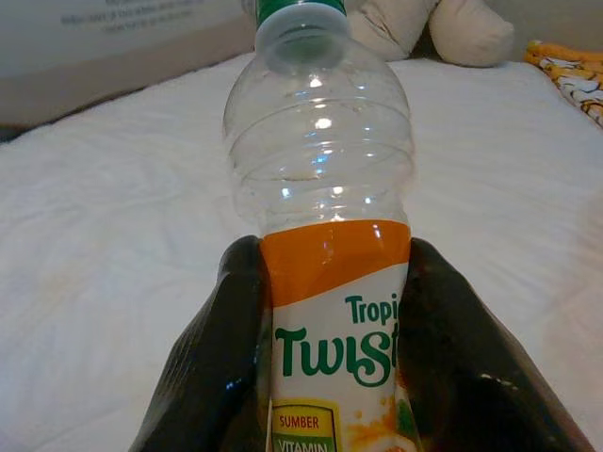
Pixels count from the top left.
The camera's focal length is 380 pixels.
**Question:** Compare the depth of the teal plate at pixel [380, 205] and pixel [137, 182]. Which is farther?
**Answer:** I'd need a view that shows the teal plate, and this one doesn't.

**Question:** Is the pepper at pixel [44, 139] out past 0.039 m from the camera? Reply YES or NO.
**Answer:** No pepper in view, so I can't say.

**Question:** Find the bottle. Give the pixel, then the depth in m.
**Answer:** [326, 234], 0.078 m

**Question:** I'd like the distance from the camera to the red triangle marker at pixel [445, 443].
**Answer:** No red triangle marker in view, so I can't say.

